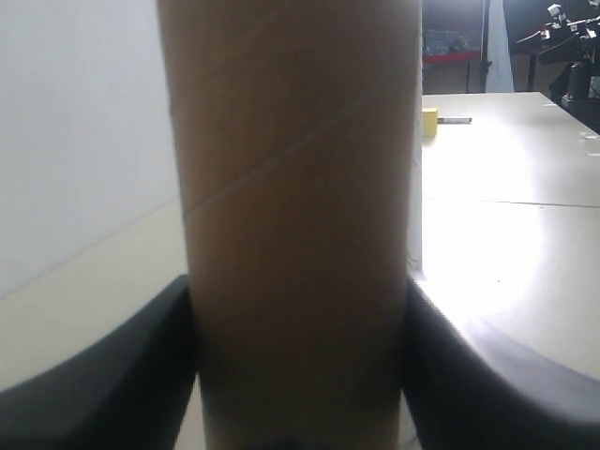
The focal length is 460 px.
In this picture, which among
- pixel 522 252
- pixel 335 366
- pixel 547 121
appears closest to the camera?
pixel 335 366

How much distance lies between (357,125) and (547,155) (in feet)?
2.805

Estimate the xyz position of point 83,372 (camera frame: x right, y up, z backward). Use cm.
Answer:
(-3.7, -2.9, -8.1)

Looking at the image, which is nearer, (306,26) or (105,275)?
(306,26)

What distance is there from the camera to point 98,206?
0.578 metres

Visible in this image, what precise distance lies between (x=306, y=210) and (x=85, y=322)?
15.06 inches

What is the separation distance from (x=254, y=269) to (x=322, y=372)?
0.081 feet

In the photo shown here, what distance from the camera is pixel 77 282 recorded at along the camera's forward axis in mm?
479

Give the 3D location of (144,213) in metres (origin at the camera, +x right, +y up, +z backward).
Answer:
(-0.221, -0.013, -0.667)

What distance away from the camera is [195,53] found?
8.4 cm

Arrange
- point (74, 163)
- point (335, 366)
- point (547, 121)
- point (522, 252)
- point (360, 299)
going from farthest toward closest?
point (547, 121) → point (74, 163) → point (522, 252) → point (360, 299) → point (335, 366)

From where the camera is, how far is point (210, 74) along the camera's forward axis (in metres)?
0.084

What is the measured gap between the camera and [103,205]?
23.10 inches

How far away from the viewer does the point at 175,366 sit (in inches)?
4.06

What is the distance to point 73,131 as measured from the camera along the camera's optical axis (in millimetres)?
530

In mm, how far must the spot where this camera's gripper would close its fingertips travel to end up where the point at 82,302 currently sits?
385

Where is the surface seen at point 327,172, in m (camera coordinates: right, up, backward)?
(0.006, 0.006, -0.088)

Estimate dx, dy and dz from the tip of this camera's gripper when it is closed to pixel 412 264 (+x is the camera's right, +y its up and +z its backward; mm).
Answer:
(56, 2, -111)

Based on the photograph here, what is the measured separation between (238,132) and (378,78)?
2.8 cm

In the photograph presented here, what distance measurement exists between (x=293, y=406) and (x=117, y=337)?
3.9 centimetres

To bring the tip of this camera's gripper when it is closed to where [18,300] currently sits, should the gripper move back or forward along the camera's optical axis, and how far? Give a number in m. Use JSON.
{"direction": "forward", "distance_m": 0.334}

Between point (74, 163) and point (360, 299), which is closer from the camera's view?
point (360, 299)

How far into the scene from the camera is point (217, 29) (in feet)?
0.266

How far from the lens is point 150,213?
26.66 inches

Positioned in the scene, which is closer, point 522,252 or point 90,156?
point 522,252

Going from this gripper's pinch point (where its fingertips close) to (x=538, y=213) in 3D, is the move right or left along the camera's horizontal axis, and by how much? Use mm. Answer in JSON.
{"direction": "right", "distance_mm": 293}

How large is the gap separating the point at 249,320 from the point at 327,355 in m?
0.026
